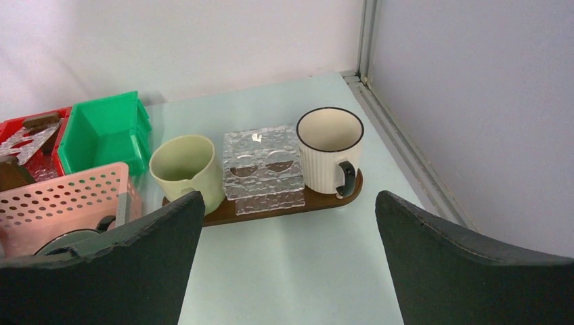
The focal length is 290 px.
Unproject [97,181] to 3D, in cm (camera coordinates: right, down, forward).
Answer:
(-28.8, 2.7, 43.4)

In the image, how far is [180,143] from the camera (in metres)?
0.408

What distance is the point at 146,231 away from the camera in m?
0.092

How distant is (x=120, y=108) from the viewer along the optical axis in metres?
0.581

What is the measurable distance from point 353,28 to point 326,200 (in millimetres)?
442

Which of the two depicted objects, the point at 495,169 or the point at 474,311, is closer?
the point at 474,311

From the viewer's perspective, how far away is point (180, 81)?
26.25 inches

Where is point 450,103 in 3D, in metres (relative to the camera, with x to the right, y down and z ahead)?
(0.252, -0.095, 0.452)

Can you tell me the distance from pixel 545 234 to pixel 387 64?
421 mm

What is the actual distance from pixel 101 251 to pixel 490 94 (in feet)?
1.448

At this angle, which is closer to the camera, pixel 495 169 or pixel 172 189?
pixel 172 189

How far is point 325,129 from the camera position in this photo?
1.389 feet

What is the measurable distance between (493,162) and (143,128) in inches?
23.11

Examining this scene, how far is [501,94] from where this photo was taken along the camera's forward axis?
35.6 cm

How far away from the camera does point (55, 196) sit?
0.431 meters

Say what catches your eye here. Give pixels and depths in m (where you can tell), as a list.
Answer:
- pale green mug (186, 169): 0.431 m
- brown tray (271, 213): 0.420 m
- clear ridged holder (262, 166)
- metal rail (399, 142): 0.556 m
- white mug (329, 149)

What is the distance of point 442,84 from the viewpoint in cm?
46.0

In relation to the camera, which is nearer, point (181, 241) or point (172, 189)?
point (181, 241)
